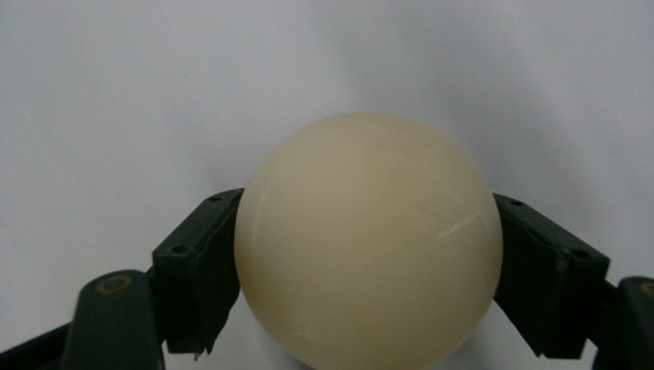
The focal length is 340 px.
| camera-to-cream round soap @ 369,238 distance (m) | 0.07 |
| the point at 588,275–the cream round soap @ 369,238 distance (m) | 0.04 |
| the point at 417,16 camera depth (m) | 0.11 |
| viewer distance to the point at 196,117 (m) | 0.11 |
